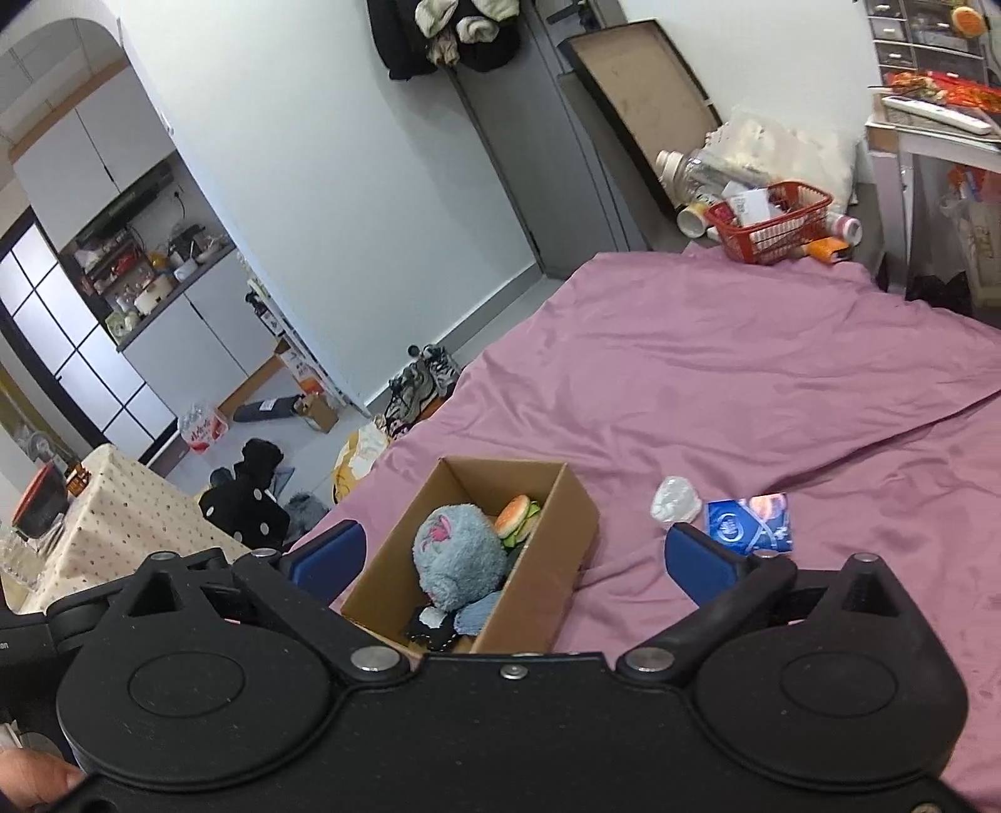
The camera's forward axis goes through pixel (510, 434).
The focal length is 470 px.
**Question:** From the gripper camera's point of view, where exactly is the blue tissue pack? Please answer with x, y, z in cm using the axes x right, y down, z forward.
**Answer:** 18.2, 9.0, 32.9

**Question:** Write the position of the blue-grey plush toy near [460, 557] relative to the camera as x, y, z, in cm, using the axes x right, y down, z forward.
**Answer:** -4.6, 12.7, 39.2

